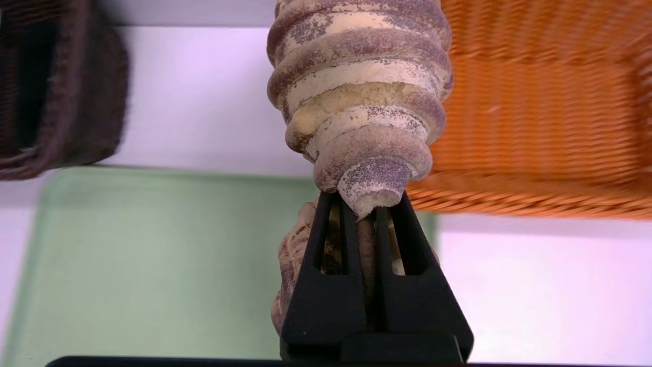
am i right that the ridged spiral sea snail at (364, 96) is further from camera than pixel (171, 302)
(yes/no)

no

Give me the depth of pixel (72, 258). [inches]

approx. 12.5 in

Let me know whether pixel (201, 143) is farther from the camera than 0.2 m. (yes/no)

yes

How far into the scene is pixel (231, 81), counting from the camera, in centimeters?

approx. 35.5 cm

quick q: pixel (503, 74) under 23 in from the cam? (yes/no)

yes

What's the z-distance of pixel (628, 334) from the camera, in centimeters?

approx. 27.6 cm

